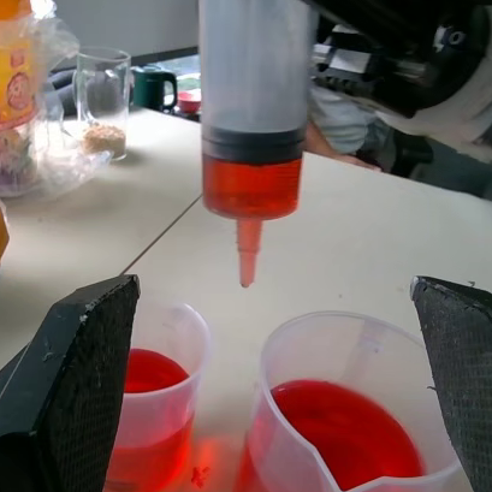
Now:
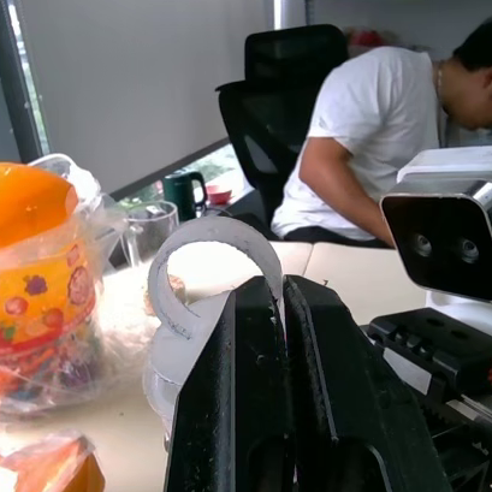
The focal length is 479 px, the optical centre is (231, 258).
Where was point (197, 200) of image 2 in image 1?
[167, 102]
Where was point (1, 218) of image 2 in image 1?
out of view
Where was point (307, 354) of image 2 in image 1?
on the gripper
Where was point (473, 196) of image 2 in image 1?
out of view
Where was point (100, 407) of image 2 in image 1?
[21, 211]
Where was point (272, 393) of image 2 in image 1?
on the gripper
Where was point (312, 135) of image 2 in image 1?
hidden
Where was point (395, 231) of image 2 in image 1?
moved
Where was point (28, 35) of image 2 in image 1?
out of view
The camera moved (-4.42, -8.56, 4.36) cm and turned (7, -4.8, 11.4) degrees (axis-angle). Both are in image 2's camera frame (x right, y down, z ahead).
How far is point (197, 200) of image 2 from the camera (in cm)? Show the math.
In image 1: (167, 102)
Lens distortion: small
With the camera's turn undone = (167, 102) rotated by (-7, 4.8, -11.4) degrees = (186, 176)
Shift in y = 176 − 200 = -24 px
Pixels from centre = 176 − 258 = -82 px
Depth = (focal length × move down − pixels from centre × move ahead) ÷ shift = (479 × (-8.56) − (-82) × 4.36) ÷ (-24) = (-4100.24 − (-357.52)) ÷ (-24) = -3742.72 ÷ (-24) = 155.9 cm
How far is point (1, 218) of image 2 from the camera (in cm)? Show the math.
In image 1: out of view, so can't triangulate
Estimated depth ≈ 35.5 cm
